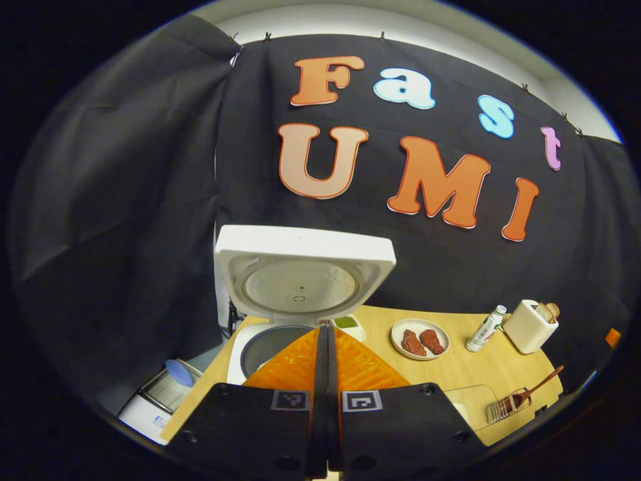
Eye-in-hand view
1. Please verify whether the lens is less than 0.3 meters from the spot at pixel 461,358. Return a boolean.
False
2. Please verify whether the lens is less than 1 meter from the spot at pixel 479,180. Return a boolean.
True
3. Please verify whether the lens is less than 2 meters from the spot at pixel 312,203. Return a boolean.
True
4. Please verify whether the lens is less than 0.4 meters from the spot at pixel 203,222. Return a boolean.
False
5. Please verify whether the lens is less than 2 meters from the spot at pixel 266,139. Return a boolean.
True
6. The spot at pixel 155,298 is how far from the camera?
Around 56.4 centimeters.
